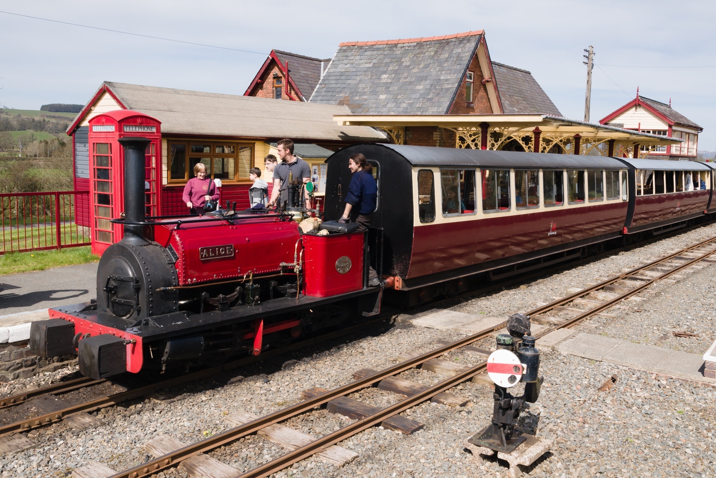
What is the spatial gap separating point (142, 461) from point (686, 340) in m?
6.90

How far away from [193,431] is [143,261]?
1678mm

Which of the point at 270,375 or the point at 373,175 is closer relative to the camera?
the point at 270,375

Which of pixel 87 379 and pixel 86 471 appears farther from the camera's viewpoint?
pixel 87 379

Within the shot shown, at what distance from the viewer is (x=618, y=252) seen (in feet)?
52.4

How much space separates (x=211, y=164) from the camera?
14.6m

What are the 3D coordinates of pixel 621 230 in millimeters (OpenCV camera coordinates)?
(7094, -226, 15945)

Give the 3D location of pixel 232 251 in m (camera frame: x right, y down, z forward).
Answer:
(-1.31, 0.13, 6.16)

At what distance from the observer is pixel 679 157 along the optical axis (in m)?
47.7

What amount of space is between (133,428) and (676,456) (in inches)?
174

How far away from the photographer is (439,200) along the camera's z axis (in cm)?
846

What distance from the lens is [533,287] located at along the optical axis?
11172mm

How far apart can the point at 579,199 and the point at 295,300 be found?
8463 mm

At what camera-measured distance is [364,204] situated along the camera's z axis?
7.77 metres

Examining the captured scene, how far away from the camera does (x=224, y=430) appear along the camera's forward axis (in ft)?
16.5

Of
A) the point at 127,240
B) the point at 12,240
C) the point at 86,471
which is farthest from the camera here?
the point at 12,240

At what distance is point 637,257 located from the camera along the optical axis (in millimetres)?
14961

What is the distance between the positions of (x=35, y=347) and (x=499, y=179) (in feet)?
23.6

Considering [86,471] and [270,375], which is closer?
[86,471]

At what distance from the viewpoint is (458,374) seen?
20.6 feet

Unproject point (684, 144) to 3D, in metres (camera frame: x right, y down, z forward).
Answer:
(29.09, -8.38, 52.78)

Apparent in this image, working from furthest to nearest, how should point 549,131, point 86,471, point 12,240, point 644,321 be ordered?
point 549,131, point 12,240, point 644,321, point 86,471

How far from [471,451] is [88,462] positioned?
2.89m
